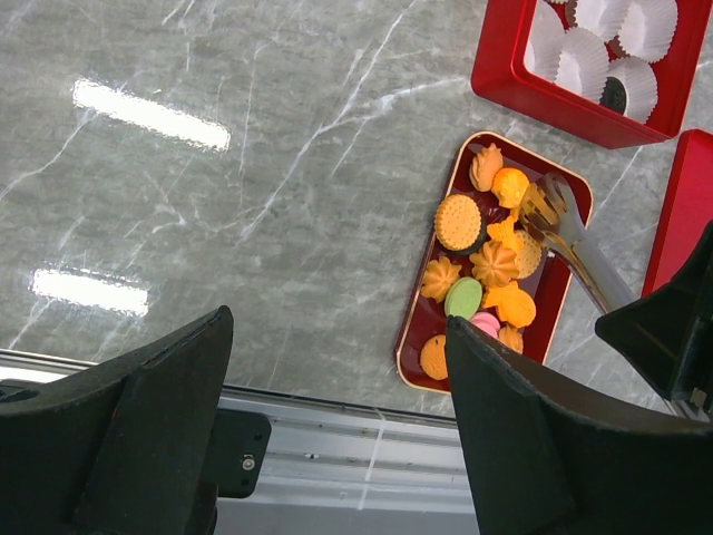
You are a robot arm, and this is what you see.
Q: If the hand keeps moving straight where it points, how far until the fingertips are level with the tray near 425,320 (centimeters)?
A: roughly 14.3 centimeters
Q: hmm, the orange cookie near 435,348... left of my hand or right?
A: right
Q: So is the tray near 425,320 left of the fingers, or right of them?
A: right
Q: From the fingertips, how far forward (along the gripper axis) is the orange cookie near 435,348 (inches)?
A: roughly 4.8 inches
